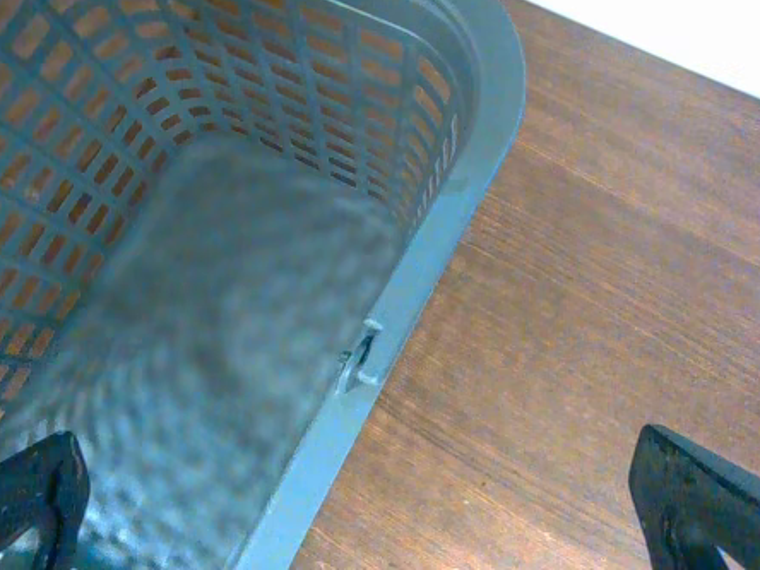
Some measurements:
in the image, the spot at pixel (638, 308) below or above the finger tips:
Above
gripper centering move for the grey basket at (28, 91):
Left by 211 mm, up by 17 mm
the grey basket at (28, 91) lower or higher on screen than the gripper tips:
Higher
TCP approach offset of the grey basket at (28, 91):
288 mm
